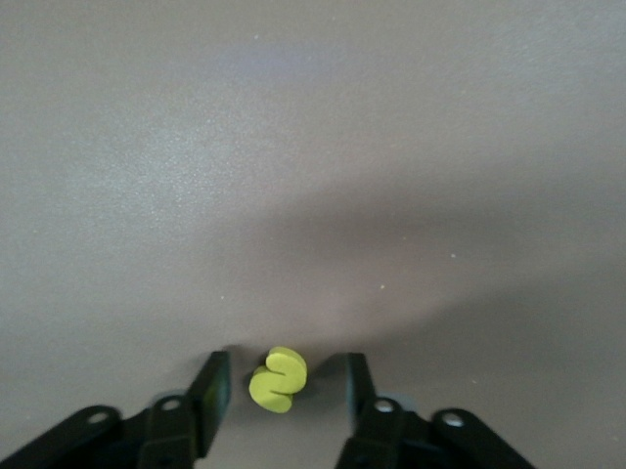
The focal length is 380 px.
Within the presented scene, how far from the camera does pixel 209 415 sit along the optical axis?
0.13m

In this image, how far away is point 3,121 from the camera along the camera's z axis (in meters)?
0.15

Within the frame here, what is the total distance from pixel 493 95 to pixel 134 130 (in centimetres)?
14.5

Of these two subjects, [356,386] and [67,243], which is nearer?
[356,386]

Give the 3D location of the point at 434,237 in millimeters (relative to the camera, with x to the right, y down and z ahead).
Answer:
(49, 1, 155)

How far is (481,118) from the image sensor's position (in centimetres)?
15.0

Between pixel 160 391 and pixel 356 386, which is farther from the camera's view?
pixel 160 391

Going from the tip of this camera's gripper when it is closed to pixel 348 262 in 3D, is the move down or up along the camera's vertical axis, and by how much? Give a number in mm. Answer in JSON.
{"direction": "up", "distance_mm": 49}

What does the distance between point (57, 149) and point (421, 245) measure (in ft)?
0.51

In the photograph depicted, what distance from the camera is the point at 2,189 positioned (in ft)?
0.51

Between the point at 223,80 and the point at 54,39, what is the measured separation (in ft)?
0.23

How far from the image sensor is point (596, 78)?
147 mm

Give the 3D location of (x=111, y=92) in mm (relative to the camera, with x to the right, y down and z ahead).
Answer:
(-82, -58, 152)

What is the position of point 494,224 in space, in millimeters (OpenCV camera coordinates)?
(73, -5, 154)

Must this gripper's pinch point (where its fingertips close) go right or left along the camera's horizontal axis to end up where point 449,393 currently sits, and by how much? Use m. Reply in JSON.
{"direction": "right", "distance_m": 0.068}

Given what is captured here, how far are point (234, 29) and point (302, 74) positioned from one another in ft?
0.11

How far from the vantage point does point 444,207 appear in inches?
6.04

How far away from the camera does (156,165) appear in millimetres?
154

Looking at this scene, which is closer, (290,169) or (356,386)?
(356,386)

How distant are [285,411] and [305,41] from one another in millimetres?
149

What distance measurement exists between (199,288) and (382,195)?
8.5 centimetres

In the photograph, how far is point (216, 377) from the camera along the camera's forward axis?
140 millimetres

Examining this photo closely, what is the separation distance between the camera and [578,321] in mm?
157

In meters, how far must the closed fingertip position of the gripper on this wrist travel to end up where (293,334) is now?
0.02

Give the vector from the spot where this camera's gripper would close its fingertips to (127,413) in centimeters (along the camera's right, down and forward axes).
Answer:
(-7.2, 1.8, 0.1)
